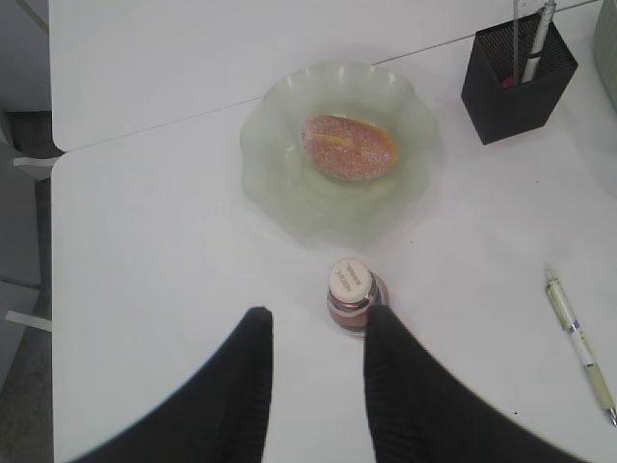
Quick one: in the image, is the pen holder located at (x=502, y=113) right of the bread or left of it?
Answer:
Right.
Does the bread measure wider than 11 cm? (yes/no)
Answer:
No.
